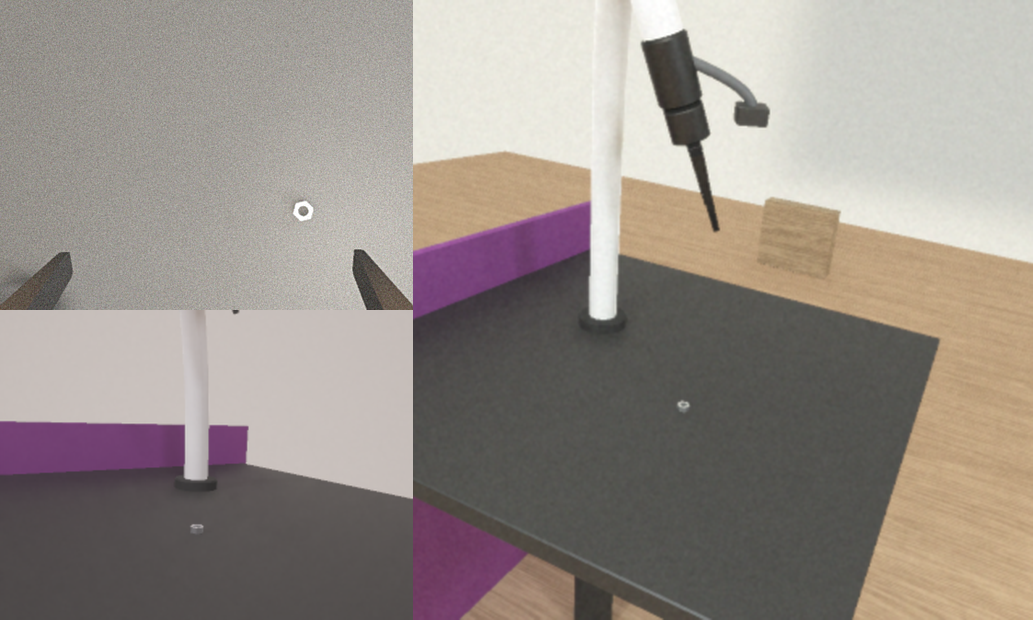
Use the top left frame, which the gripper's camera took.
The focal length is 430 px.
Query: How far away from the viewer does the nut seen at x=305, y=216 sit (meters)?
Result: 0.399 m
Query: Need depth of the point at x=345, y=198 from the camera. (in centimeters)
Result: 39.9 cm
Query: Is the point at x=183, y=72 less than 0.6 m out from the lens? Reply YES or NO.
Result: YES
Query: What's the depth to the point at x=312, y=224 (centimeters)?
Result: 40.6 cm
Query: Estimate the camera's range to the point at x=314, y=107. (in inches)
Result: 16.0 in
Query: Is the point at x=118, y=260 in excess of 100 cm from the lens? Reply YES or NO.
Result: NO
